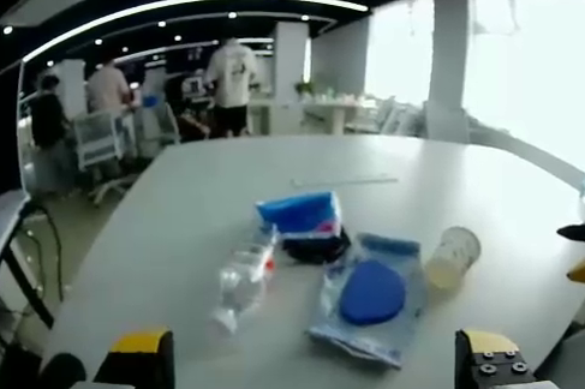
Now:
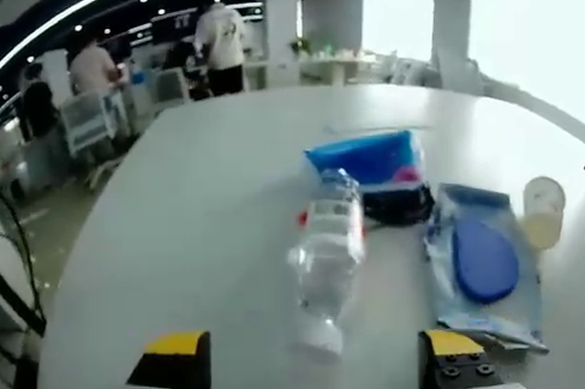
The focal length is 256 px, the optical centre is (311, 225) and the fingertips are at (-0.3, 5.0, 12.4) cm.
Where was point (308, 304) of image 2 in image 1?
[224, 303]
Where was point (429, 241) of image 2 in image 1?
[328, 277]
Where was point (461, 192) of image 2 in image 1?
[372, 241]
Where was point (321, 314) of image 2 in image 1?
[229, 308]
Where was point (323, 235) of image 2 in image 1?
[238, 265]
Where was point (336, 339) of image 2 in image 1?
[232, 322]
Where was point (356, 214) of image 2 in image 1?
[266, 254]
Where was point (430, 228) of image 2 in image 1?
[333, 267]
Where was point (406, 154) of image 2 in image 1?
[328, 211]
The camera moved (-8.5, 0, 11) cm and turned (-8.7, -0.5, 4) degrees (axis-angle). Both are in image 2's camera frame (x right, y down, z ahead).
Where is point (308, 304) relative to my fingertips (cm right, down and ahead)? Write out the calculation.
Same point in image 1: (224, 303)
Lens distortion: too large to triangulate
Depth: about 15.5 cm
Right of the camera = (x - centre x) * depth / focal length = (308 - 311) * 15.5 / 256 = -0.2 cm
Down from the camera = (y - centre y) * depth / focal length = (304 - 225) * 15.5 / 256 = 4.8 cm
From the fingertips = (right, down, depth) - fingertips = (-0.2, 4.8, 15.5) - (-0.3, 5.0, 12.4) = (0.1, -0.2, 3.1) cm
If I closed now, would that point be between the fingertips? no
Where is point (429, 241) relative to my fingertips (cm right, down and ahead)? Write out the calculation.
Same point in image 1: (328, 277)
Lens distortion: too large to triangulate
Depth: about 22.6 cm
Right of the camera: about 11.3 cm
Down from the camera: about 1.6 cm
From the fingertips = (right, down, depth) - fingertips = (11.3, 1.6, 22.6) - (-0.3, 5.0, 12.4) = (11.6, -3.4, 10.2) cm
If I closed now, would that point be between the fingertips? no
